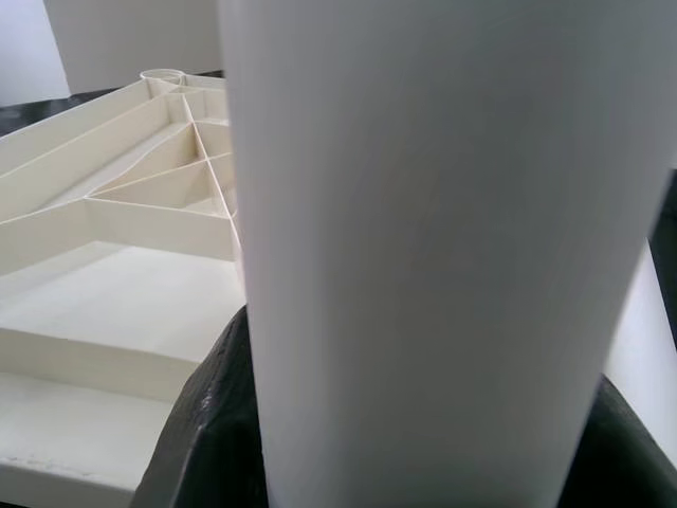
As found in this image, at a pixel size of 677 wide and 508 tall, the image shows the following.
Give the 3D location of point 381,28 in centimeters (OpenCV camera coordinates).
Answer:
(0.4, -2.1, 4.1)

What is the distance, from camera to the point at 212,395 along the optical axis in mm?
60

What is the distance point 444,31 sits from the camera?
0.041 meters

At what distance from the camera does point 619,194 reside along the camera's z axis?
4.7 cm

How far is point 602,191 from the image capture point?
0.152 ft

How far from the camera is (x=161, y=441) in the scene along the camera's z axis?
58 millimetres

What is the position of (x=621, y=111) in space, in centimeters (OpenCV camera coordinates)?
(2.9, -1.4, 4.3)

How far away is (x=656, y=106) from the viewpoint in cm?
4.3

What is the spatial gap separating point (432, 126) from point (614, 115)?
18mm

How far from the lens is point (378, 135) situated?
4.5 centimetres

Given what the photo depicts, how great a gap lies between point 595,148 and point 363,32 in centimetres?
2.7

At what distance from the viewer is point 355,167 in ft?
0.153

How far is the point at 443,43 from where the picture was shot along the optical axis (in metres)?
0.041

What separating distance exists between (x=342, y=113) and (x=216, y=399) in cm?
4.2

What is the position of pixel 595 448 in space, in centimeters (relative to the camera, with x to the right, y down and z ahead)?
(3.7, 2.9, 6.1)

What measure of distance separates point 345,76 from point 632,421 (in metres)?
0.063

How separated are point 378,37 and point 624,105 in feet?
0.085
